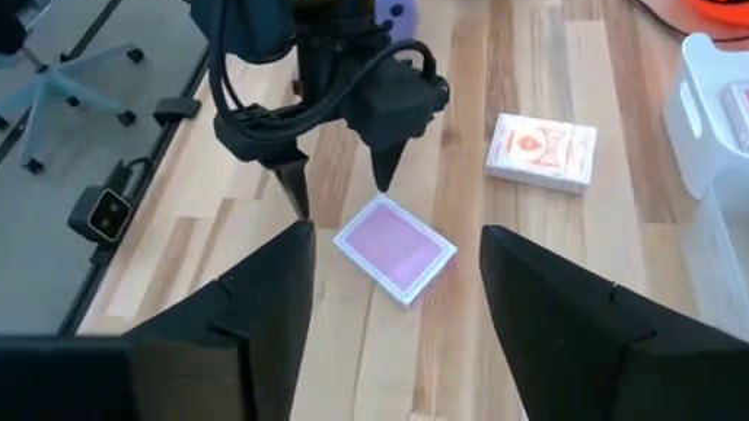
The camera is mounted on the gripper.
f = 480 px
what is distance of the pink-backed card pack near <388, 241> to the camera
421mm
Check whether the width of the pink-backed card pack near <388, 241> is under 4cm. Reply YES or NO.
NO
